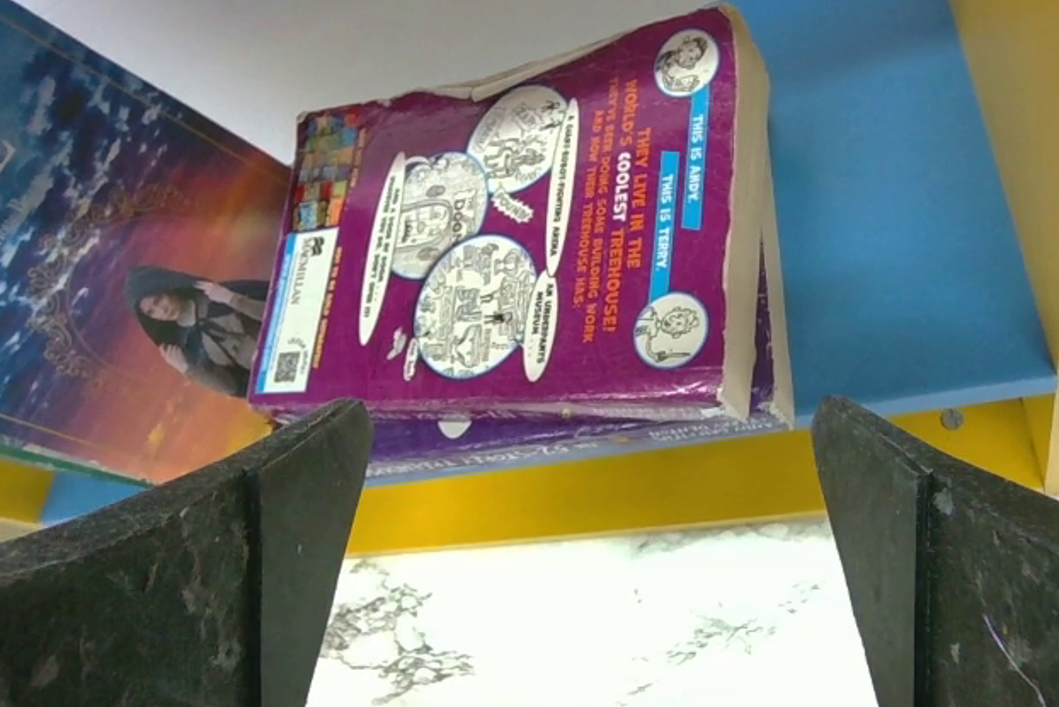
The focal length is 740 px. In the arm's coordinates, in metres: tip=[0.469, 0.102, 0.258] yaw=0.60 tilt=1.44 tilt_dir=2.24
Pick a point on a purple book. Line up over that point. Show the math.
Purple book: pixel (516, 280)
Where the gripper would land: (835, 605)
Gap right in the picture ≈ -0.053 m
Gap up in the picture ≈ 0.076 m
Picture right, in the arm's axes = (cos(yaw), sin(yaw)) = (cos(0.60), sin(0.60)) = (0.825, 0.565)
Picture up, in the arm's axes = (-sin(yaw), cos(yaw)) = (-0.565, 0.825)
Move = gap right * picture right + gap up * picture up = -0.053 * (0.825, 0.565) + 0.076 * (-0.565, 0.825) = (-0.087, 0.033) m
New position = tip + move = (0.469, 0.102) + (-0.087, 0.033) = (0.382, 0.135) m
Distance to move = sqrt((-0.087)^2 + 0.033^2) = 0.093 m
Lined up already (within 0.02 m)? 0.093 >= 0.02, so no
